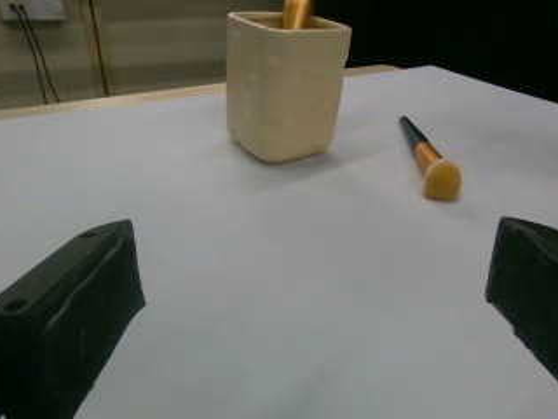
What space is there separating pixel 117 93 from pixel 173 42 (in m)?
0.295

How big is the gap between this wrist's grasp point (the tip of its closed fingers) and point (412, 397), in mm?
104

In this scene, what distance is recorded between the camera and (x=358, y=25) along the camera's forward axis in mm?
1405

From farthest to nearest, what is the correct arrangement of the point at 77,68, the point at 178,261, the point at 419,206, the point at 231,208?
the point at 77,68 → the point at 419,206 → the point at 231,208 → the point at 178,261

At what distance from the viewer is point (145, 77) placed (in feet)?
4.866

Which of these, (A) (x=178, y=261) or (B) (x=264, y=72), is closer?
(A) (x=178, y=261)

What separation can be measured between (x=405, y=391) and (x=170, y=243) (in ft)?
0.502

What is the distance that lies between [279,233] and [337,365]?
9.9 cm

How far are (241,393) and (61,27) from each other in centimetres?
143.3

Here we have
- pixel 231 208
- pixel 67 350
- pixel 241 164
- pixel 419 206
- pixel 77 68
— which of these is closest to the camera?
pixel 67 350

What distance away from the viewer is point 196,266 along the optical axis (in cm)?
22.0

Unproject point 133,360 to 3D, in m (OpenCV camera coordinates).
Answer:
(-0.065, 0.067, 0.168)

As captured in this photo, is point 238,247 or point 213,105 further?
point 213,105

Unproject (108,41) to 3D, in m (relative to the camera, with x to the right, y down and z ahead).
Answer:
(-0.606, -0.600, 1.336)

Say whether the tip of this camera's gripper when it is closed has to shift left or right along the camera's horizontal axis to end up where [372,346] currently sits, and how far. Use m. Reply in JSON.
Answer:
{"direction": "right", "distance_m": 0.037}

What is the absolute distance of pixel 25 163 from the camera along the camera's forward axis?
0.978ft

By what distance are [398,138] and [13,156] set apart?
358 millimetres

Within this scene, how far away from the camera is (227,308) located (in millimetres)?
197

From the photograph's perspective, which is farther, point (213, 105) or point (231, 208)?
point (213, 105)

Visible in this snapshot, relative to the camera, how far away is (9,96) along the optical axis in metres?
1.214

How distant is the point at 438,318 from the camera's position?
0.203 metres

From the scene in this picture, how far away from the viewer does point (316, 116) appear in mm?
316

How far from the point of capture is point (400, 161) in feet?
1.171

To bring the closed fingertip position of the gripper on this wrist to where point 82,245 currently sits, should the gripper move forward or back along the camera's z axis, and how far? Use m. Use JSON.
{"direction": "back", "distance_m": 0.036}

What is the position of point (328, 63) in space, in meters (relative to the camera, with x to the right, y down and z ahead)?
(0.038, -0.113, 0.294)

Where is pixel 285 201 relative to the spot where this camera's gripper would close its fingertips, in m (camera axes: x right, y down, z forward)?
(-0.004, -0.013, 0.171)

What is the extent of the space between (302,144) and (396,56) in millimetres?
1160
